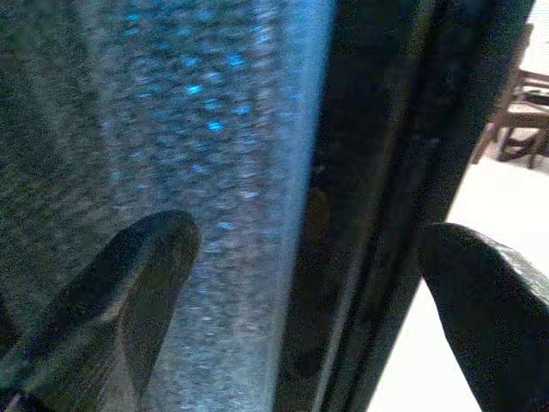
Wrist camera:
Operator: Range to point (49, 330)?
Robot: 5.4 centimetres
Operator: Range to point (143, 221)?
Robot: 8.3 centimetres
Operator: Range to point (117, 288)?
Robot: 6.0 centimetres
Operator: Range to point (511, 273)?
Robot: 6.7 centimetres
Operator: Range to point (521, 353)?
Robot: 6.3 centimetres
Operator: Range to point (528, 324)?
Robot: 6.1 centimetres
